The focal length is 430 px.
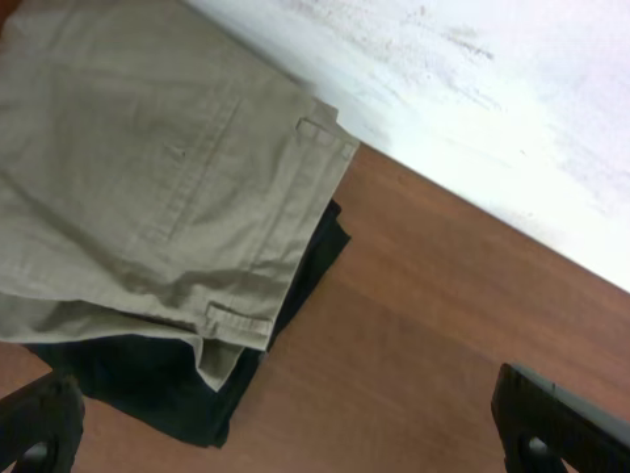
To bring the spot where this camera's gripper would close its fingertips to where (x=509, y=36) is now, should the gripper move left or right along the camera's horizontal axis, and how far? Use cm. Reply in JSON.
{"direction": "right", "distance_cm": 13.8}

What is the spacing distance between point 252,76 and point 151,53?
0.280 feet

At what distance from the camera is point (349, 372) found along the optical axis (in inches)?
16.11

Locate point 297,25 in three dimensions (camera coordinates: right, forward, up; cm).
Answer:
(-1.5, 35.7, 17.7)

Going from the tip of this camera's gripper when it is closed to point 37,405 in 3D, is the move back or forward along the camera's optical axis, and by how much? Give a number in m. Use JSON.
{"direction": "back", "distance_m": 0.019}

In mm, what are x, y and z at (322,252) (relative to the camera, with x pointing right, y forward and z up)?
(6, 407, -16)

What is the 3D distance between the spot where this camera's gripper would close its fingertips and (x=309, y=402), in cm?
31.9

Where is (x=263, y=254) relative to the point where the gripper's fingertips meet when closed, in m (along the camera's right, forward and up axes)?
(-0.036, 0.253, 0.020)

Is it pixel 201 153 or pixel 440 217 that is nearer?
pixel 201 153

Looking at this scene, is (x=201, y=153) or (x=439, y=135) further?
(x=439, y=135)

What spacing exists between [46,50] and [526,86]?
1.219ft

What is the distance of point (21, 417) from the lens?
7.1 centimetres

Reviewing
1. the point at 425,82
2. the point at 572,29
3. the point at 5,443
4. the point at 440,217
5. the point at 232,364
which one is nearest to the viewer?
the point at 5,443

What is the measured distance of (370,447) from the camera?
0.399 m

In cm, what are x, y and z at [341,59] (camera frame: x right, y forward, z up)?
(2.3, 37.2, 15.4)

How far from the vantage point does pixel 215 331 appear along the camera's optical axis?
0.320 m

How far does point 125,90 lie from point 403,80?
230mm

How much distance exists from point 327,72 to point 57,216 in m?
0.258

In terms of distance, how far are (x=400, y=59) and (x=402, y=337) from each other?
25.9cm

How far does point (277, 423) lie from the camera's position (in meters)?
0.378

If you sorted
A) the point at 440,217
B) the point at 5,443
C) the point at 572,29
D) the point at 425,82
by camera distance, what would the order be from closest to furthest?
the point at 5,443 → the point at 572,29 → the point at 425,82 → the point at 440,217

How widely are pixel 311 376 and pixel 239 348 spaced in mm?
95

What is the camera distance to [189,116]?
0.347 m

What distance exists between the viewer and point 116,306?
30.1 centimetres

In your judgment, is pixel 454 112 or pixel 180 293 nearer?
pixel 180 293

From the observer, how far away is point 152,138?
0.335 m

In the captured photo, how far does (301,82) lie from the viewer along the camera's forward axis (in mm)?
418
